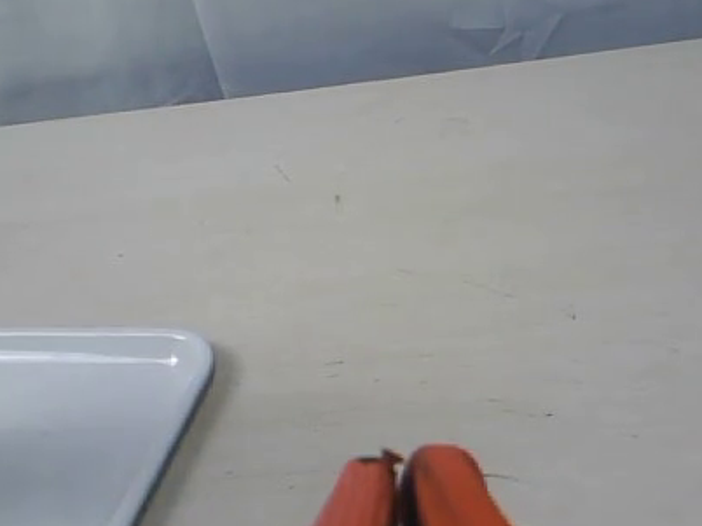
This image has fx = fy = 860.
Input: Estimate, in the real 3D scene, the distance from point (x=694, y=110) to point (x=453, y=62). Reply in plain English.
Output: The direct distance between point (x=694, y=110) and point (x=453, y=62) works out to 22.0 centimetres.
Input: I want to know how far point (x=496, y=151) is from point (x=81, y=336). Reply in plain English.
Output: Point (x=496, y=151) and point (x=81, y=336) sit about 28.2 centimetres from each other.
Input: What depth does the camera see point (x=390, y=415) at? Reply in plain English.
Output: The range from the camera to point (x=390, y=415) is 38.4 centimetres.
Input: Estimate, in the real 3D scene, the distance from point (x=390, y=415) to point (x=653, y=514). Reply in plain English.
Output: The real-world distance between point (x=390, y=415) and point (x=653, y=514) is approximately 12.0 centimetres.
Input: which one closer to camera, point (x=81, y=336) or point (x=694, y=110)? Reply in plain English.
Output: Of point (x=81, y=336) and point (x=694, y=110), nearest the camera position is point (x=81, y=336).
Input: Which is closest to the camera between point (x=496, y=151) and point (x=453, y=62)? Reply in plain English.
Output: Of point (x=496, y=151) and point (x=453, y=62), the shallower in depth is point (x=496, y=151).
